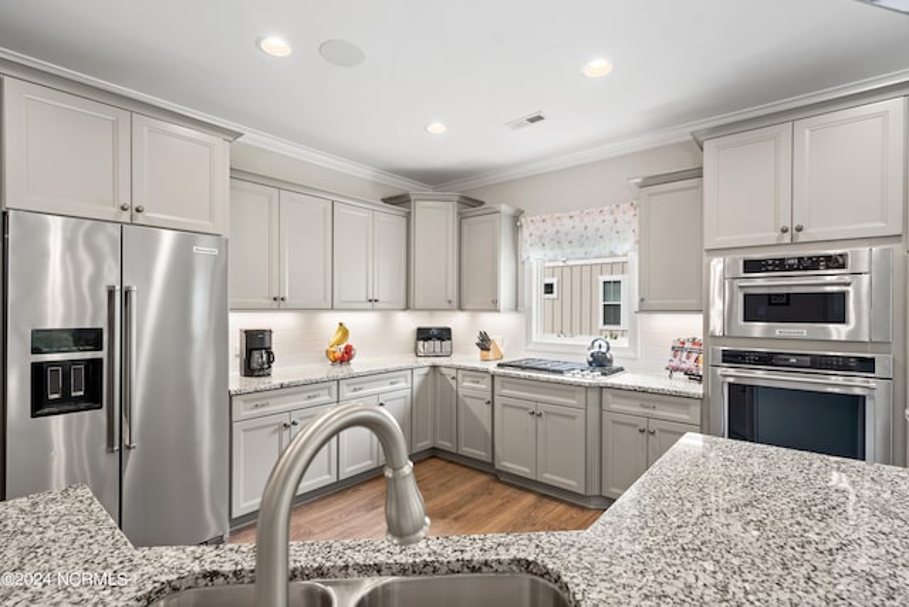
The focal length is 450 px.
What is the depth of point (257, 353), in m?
3.162
